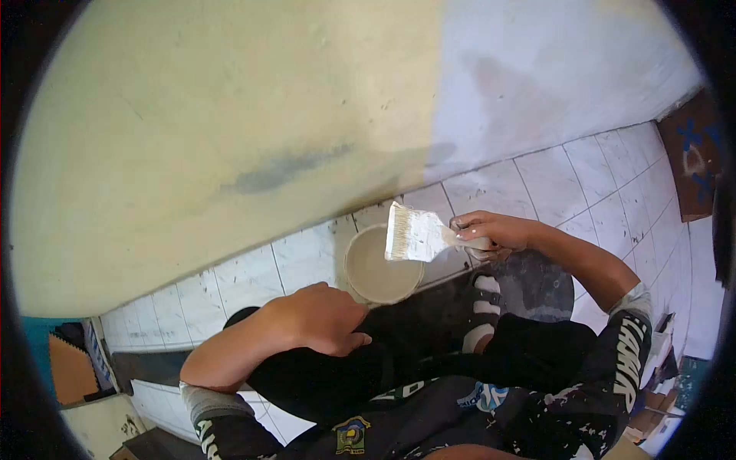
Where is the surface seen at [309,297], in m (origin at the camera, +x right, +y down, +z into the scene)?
(-0.068, 0.075, 0.242)

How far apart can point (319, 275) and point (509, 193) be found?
0.693 metres

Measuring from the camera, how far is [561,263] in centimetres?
26.5

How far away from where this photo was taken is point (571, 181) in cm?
69.1

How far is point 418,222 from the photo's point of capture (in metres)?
0.345

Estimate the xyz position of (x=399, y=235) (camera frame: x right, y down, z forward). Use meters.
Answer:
(0.039, 0.009, 0.349)

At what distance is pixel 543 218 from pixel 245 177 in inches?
34.55

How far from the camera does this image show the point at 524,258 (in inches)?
24.60

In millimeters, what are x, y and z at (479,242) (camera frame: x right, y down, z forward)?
(158, 21, 326)

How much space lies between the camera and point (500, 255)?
643mm

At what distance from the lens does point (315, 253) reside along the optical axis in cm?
73.8

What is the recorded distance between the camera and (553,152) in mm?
714

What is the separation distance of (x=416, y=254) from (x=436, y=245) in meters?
0.032

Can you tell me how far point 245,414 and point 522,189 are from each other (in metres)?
0.935

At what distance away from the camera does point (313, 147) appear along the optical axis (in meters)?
0.328

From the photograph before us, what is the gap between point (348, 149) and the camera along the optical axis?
14.54 inches
